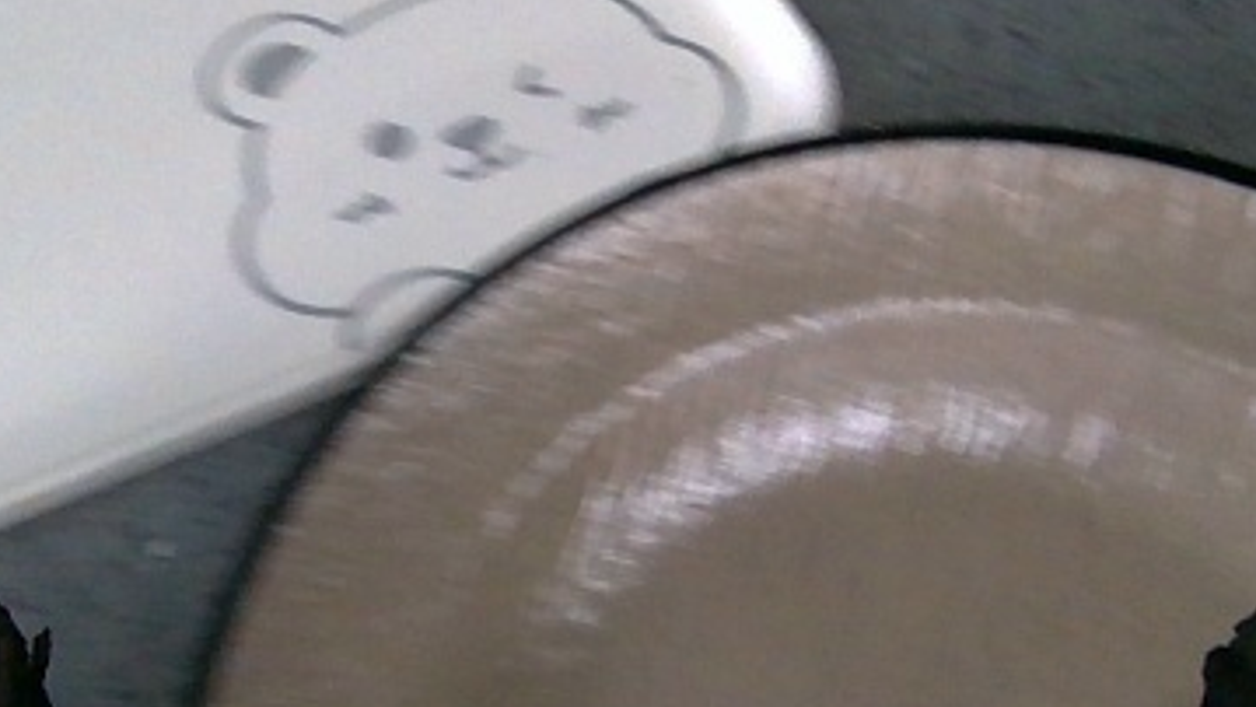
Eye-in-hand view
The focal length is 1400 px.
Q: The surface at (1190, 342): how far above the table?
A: It's 3.6 cm up.
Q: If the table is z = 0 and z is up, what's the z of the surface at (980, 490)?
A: Its height is 2.2 cm.
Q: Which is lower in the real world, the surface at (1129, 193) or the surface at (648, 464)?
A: The surface at (648, 464) is lower.
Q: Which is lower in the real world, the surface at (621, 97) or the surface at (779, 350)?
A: It's the surface at (621, 97).
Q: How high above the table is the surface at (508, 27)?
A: Its height is 0.0 cm.
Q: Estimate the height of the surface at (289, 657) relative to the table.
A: It's 4.5 cm up.
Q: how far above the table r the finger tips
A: The drop is 12.5 cm.
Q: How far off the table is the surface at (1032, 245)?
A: Its height is 4.3 cm.
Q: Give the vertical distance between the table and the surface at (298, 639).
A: It's 4.5 cm up.
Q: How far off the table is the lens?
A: It's 22.3 cm up.
